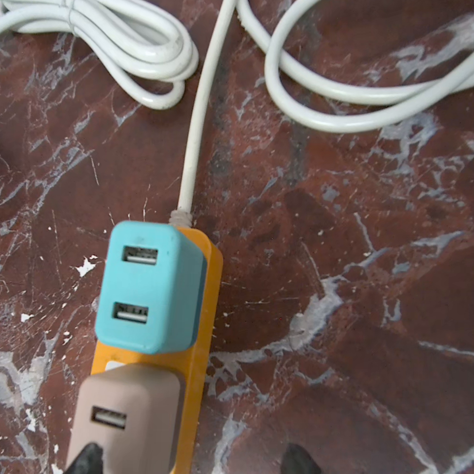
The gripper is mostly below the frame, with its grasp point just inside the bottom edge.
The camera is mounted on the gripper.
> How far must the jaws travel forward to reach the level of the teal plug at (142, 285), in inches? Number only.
1.3
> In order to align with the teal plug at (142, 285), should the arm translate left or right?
left
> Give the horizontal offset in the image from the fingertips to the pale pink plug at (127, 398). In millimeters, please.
20 to the left
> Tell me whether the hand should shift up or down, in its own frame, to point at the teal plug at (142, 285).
up
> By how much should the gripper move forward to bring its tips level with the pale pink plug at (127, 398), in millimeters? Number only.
14
